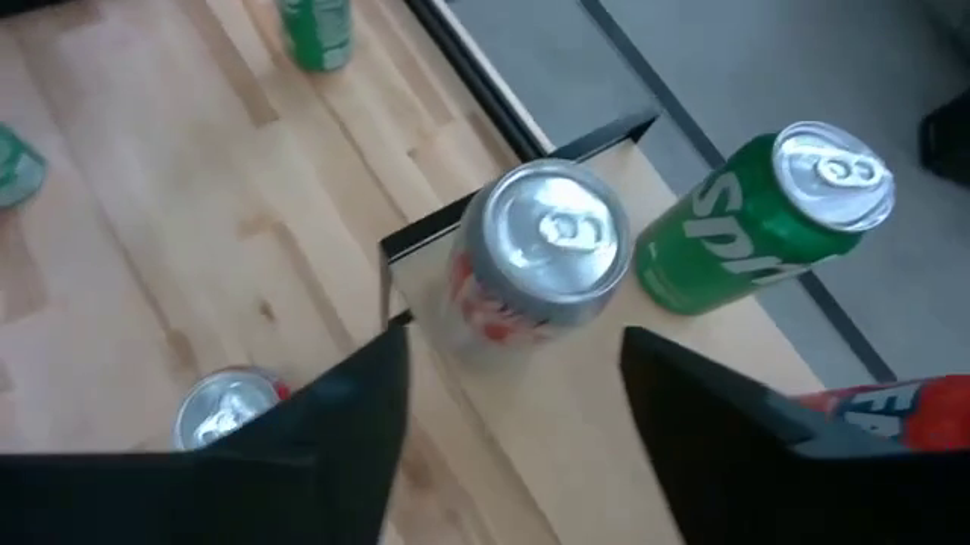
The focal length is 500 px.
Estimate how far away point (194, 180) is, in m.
0.430
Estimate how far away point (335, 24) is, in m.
0.441
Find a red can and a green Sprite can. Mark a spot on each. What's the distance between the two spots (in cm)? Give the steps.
Red can: pixel (914, 411), depth ~ 19.8 cm
Green Sprite can: pixel (782, 209), depth ~ 20.3 cm
Gap across the image ~ 9.7 cm
Depth gap = 20.3 - 19.8 = 0.5 cm
Straight-line distance = sqrt(gap across the image**2 + depth gap**2) = sqrt(9.7**2 + 0.5**2) = 9.7 cm
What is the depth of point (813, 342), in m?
1.484
